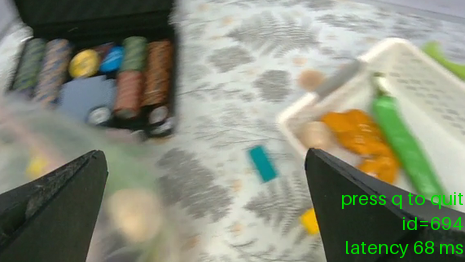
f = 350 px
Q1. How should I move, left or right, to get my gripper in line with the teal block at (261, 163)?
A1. Right

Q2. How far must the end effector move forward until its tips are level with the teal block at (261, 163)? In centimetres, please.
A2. 18.2 cm

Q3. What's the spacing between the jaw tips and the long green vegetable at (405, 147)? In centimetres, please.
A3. 38.4 cm

